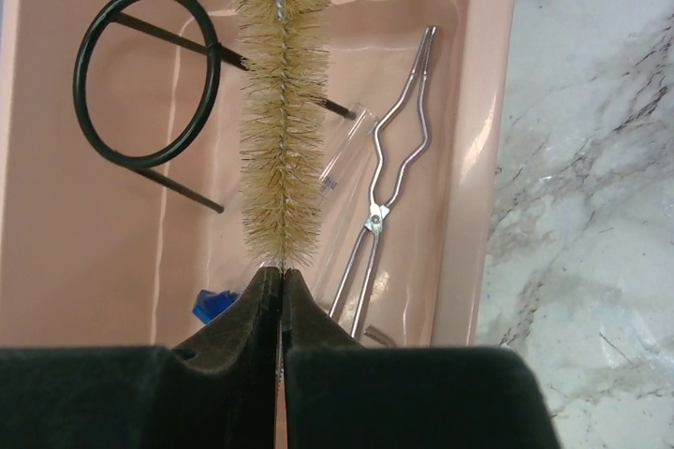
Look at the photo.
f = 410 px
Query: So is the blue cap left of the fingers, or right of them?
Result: Hmm, left.
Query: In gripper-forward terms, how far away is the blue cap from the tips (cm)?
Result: About 5.1 centimetres, forward only.
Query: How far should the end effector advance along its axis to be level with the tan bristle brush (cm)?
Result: 2.5 centimetres along the approach axis.
